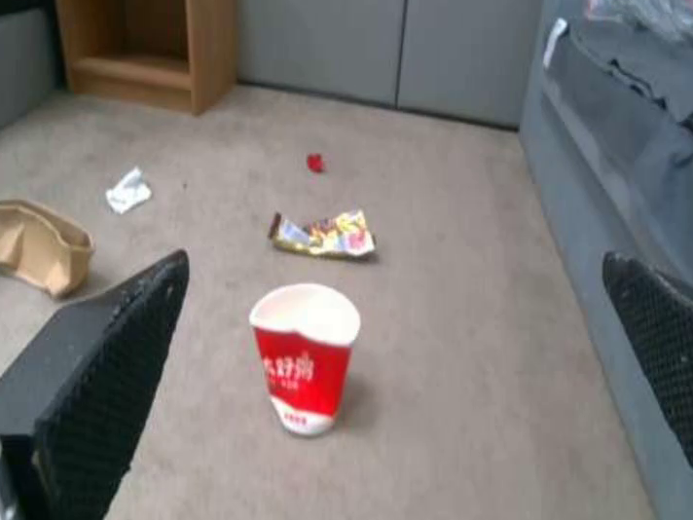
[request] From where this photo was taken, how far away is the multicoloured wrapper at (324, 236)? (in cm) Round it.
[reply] Somewhere near 90 cm.
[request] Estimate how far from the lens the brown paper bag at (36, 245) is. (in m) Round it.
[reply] It's 0.75 m away.
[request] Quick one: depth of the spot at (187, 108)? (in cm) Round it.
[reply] Estimated at 137 cm.
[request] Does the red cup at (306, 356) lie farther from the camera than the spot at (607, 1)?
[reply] No
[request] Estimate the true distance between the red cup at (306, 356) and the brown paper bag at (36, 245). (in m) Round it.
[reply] They're about 0.52 m apart.
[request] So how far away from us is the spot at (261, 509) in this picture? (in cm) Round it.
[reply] Close to 47 cm.
